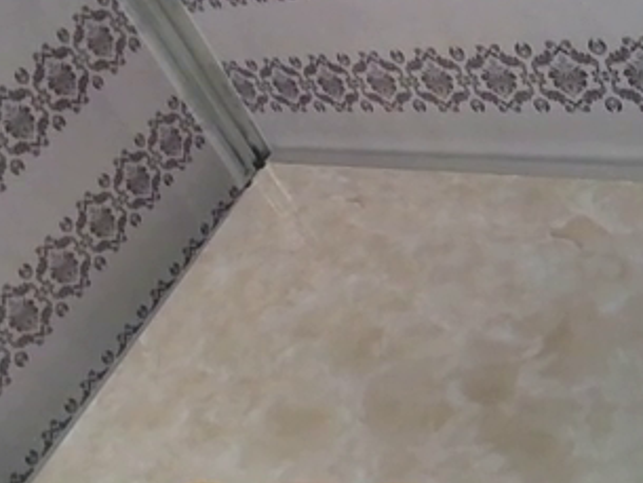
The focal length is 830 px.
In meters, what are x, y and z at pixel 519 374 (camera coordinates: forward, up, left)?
(0.570, -0.090, -0.134)

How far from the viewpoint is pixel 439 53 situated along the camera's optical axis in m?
0.703

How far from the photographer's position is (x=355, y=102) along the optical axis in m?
0.808

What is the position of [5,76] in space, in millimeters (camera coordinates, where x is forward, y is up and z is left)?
(724, 147, 282)

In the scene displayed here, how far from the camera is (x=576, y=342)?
1.864ft

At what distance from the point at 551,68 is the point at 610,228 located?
135 millimetres

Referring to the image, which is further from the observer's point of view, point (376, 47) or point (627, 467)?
point (376, 47)

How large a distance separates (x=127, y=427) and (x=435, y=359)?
0.898 feet

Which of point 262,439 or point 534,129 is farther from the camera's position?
point 534,129

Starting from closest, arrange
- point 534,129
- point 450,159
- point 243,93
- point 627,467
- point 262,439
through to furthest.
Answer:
point 627,467 → point 262,439 → point 534,129 → point 450,159 → point 243,93

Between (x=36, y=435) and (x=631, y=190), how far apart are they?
57.6 cm

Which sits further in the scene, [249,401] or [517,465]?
[249,401]

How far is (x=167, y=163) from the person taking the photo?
0.878m

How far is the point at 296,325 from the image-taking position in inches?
27.55

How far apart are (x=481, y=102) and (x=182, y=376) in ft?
1.153

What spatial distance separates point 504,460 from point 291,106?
0.460 metres

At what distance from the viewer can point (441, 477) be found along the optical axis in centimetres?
54.2

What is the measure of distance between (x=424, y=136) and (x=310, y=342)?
24.2 centimetres

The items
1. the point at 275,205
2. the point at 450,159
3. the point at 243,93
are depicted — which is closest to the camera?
the point at 450,159

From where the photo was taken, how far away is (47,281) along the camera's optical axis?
78.2cm

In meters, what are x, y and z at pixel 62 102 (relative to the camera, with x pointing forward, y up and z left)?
(0.773, 0.132, 0.245)

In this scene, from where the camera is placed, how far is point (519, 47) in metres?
0.655

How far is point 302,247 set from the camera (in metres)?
0.767
